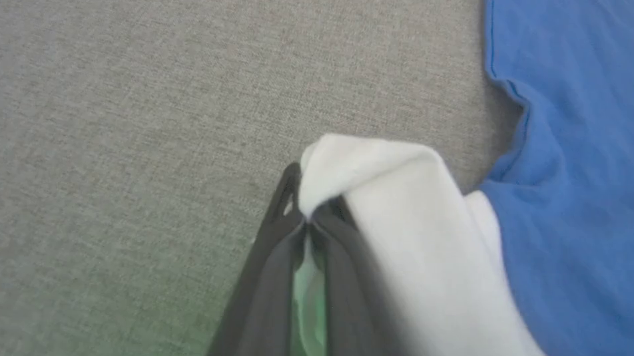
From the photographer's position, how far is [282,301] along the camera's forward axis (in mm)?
67

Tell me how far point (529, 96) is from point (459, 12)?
63mm

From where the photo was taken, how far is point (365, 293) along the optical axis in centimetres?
6.8

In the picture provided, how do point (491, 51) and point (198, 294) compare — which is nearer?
point (198, 294)

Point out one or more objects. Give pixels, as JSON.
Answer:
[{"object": "sleeve", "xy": [403, 201]}]

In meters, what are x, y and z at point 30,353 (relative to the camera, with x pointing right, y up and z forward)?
(-0.079, -0.049, 0.085)

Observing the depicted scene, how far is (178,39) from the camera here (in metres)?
0.134

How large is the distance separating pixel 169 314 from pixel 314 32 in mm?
127

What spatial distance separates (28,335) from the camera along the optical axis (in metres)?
0.086

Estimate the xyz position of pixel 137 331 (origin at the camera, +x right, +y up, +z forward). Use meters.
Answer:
(-0.052, -0.044, 0.093)

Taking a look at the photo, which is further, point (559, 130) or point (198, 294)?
point (559, 130)

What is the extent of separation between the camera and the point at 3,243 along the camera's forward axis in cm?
9.3

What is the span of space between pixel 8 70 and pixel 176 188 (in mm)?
91

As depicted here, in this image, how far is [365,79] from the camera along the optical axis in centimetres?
13.7

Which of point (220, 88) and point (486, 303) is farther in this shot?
point (220, 88)

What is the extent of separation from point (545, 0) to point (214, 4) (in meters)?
0.176

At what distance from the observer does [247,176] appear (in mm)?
114

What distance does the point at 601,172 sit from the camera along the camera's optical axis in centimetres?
12.3
